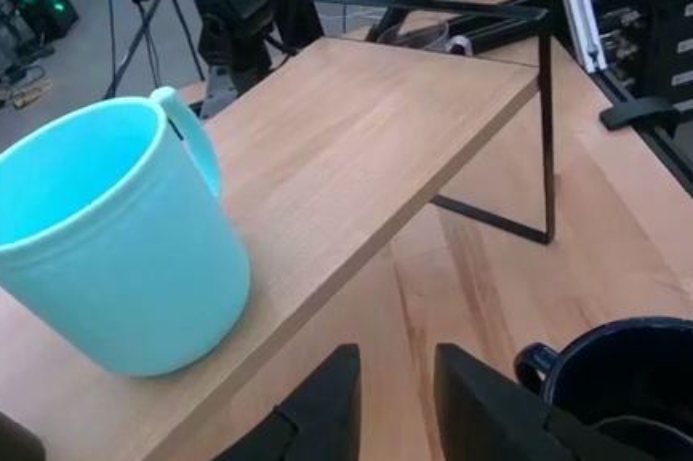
Toward the cyan mug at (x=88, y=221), the black cup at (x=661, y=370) must move in the image in this vertical direction: up.
The side of the image the cyan mug must move toward to reach the thin dark bracket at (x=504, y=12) is the right.
To place the cyan mug at the black cup, the robot would have to move it horizontally to the right in the image.
Looking at the image, the cyan mug is positioned relative to the thin dark bracket in this vertical direction: down.
The depth of the cyan mug relative to the black cup, from the camera's perspective: closer.
